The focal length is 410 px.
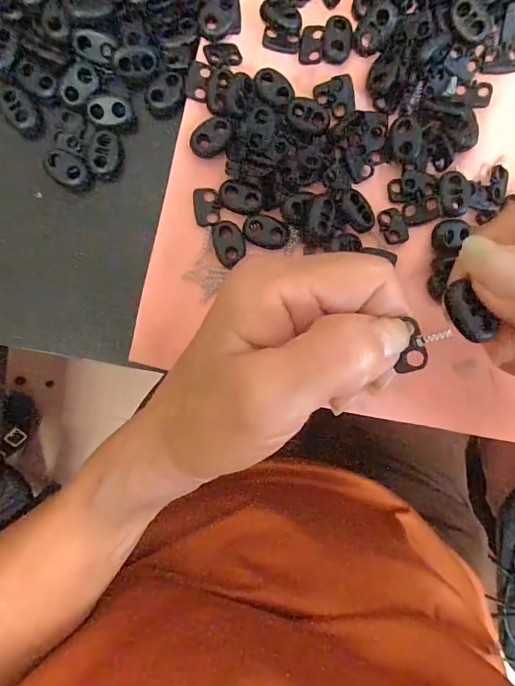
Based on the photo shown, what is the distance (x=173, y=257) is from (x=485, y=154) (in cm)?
16.3

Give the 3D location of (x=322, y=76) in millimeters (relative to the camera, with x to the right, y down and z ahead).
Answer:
(32, -131, 202)

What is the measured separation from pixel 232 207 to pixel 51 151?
0.087m

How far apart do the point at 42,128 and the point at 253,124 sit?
9.8 cm

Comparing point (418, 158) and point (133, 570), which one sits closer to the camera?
point (418, 158)

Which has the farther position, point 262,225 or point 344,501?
point 344,501

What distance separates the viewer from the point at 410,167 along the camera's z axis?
0.203 metres

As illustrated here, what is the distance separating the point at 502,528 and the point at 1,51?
2.097 ft

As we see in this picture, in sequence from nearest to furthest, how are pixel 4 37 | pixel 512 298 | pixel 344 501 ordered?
pixel 512 298
pixel 4 37
pixel 344 501

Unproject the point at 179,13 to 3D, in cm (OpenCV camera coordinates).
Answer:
(-3.6, -15.3, 19.1)

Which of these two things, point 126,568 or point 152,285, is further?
point 126,568

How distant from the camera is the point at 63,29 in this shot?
18.6 centimetres

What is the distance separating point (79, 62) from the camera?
189mm

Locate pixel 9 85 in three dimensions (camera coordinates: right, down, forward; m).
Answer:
(-0.113, -0.117, 0.187)

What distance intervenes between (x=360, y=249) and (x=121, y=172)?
122 millimetres

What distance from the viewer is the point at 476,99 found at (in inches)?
8.02

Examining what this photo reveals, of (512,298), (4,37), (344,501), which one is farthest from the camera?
(344,501)

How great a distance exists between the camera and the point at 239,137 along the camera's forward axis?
0.625 feet

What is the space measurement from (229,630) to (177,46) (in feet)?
0.992

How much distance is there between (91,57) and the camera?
18.9 cm

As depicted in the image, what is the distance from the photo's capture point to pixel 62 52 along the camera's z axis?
18.8cm

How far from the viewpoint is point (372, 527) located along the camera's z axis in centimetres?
30.4

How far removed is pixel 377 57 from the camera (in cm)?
19.9
